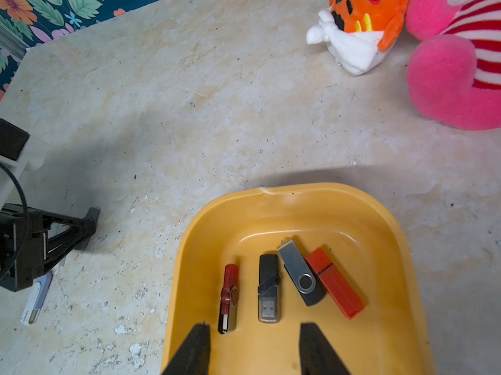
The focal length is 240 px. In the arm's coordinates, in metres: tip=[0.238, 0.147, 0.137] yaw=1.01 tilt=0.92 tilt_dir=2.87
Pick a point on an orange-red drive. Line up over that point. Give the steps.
Orange-red drive: pixel (335, 283)
Going straight down, the gripper lands at: (298, 323)
Error right in the image ≈ 0.034 m
Error up in the image ≈ 0.028 m
Image right, in the arm's axes = (cos(yaw), sin(yaw)) = (cos(1.01), sin(1.01)) = (0.532, 0.847)
Image up, in the arm's axes = (-sin(yaw), cos(yaw)) = (-0.847, 0.532)
Move = error right × image right + error up × image up = 0.034 × (0.532, 0.847) + 0.028 × (-0.847, 0.532) = (-0.006, 0.044) m
New position = tip + move = (0.238, 0.147) + (-0.006, 0.044) = (0.232, 0.191) m
Length of the move = √((-0.006)² + 0.044²) = 0.044 m
Lined up to begin with (within 0.02 m)? 0.044 ≥ 0.02, so no
